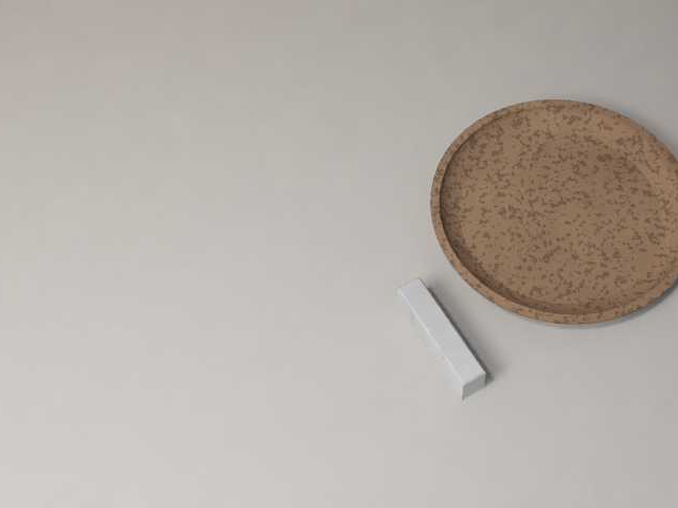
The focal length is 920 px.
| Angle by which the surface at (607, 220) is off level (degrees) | 0 degrees |
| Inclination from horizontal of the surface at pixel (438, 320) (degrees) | 0 degrees |
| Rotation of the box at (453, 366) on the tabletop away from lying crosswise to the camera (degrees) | 61 degrees |
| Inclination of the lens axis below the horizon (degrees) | 60 degrees |
